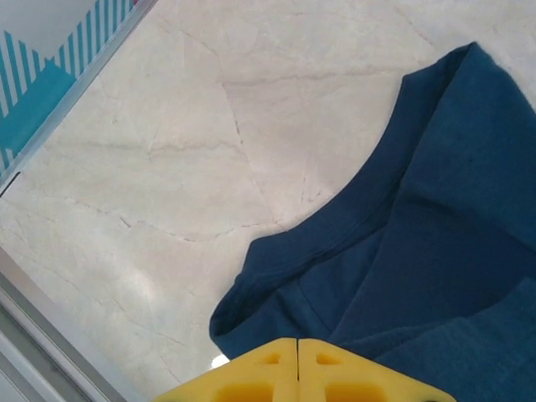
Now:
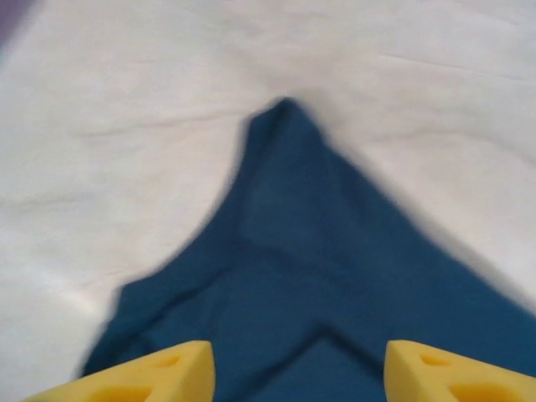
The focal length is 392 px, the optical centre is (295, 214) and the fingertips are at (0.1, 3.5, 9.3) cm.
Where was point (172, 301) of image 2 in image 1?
[311, 259]
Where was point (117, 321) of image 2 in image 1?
[248, 275]
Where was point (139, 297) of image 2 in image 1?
[270, 253]
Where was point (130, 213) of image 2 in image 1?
[269, 165]
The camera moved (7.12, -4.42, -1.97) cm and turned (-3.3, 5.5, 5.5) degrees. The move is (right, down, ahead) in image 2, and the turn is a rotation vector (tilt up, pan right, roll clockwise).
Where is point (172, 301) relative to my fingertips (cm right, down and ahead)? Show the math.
In image 1: (311, 259)
Lens distortion: small
With the camera's turn undone = (311, 259) rotated by (3.3, -5.5, -5.5) degrees = (277, 236)
Parallax in x = 277 - 172 = 105 px
Pixels from centre = 277 - 295 = -18 px
Depth = (focal length * move right - pixels from centre * move ahead) / parallax = (392 * 7.12 - (-18) * (-1.97)) / 105 = (2791.04 - 35.46) / 105 = 2755.58 / 105 = 26.2 cm
Right of the camera = (x - centre x) * depth / focal length = (172 - 295) * 26.2 / 392 = -8.2 cm
Down from the camera = (y - centre y) * depth / focal length = (301 - 214) * 26.2 / 392 = 5.8 cm
Offset = (right, down, depth) - fingertips = (-8.2, 5.8, 26.2) - (0.1, 3.5, 9.3) = (-8.3, 2.3, 16.9) cm
Between the fingers? no
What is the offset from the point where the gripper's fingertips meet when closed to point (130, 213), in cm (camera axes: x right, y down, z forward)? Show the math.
In image 1: (269, 165)
Lens distortion: small
With the camera's turn undone = (269, 165) rotated by (3.3, -5.5, -5.5) degrees = (225, 146)
Parallax in x = 225 - 130 = 95 px
Pixels from centre = 225 - 295 = -70 px
Depth = (focal length * move right - pixels from centre * move ahead) / parallax = (392 * 7.12 - (-70) * (-1.97)) / 95 = (2791.04 - 137.9) / 95 = 2653.14 / 95 = 27.9 cm
Right of the camera = (x - centre x) * depth / focal length = (130 - 295) * 27.9 / 392 = -11.7 cm
Down from the camera = (y - centre y) * depth / focal length = (213 - 214) * 27.9 / 392 = -0.1 cm
Offset = (right, down, depth) - fingertips = (-11.7, -0.1, 27.9) - (0.1, 3.5, 9.3) = (-11.8, -3.6, 18.6) cm
Between the fingers? no
